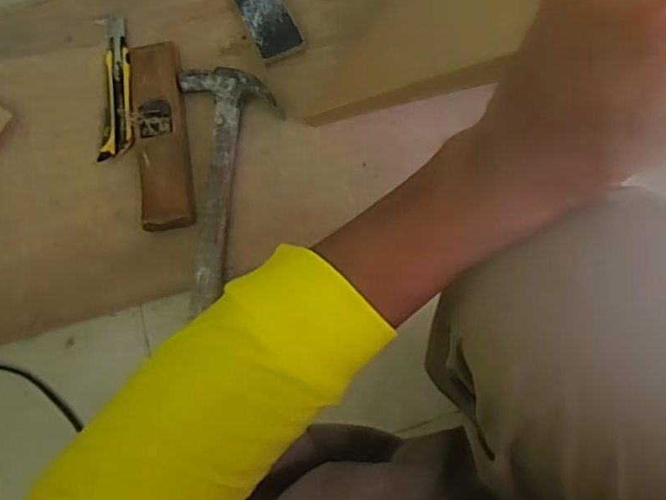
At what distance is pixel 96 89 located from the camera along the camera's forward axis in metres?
0.703

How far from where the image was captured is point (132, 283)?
0.699 meters

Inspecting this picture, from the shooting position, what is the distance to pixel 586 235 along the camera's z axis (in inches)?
9.52

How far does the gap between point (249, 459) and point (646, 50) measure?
229mm

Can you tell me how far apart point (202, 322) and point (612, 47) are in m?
0.209

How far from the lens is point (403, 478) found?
366 mm

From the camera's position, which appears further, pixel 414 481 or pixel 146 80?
pixel 146 80

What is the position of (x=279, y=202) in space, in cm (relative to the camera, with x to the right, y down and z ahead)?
(-6.2, -6.0, 68.1)

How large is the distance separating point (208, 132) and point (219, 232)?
0.130 metres

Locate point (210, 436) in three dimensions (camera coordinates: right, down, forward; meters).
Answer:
(-0.050, 0.075, 0.257)

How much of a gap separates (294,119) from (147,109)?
17.4 centimetres

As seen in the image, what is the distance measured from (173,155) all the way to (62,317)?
21.8 cm

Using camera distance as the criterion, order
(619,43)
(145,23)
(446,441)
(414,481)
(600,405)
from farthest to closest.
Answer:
1. (145,23)
2. (446,441)
3. (414,481)
4. (600,405)
5. (619,43)

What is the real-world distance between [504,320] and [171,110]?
53.8cm

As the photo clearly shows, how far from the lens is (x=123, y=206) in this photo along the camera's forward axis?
0.671 m

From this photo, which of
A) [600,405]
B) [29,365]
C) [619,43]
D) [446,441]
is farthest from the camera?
[29,365]

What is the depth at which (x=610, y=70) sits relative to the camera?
0.665 feet

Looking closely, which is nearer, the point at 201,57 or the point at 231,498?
the point at 231,498

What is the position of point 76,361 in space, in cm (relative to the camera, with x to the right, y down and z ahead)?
(-28.3, 11.7, 68.0)

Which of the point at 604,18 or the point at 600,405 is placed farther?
the point at 600,405

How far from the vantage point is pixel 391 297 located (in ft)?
0.832

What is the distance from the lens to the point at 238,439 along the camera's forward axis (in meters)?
0.261

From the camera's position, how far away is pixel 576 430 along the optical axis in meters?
0.255
